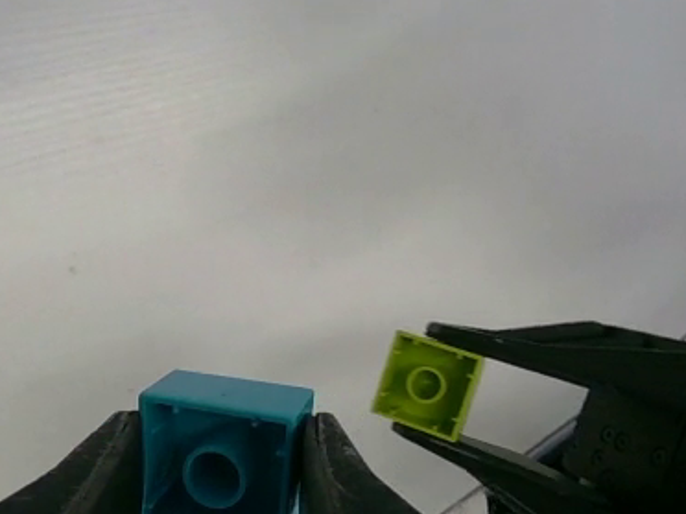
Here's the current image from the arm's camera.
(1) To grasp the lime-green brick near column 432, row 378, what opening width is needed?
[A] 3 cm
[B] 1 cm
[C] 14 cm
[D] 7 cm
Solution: A
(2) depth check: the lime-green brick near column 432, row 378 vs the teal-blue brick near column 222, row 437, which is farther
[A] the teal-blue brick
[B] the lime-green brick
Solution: B
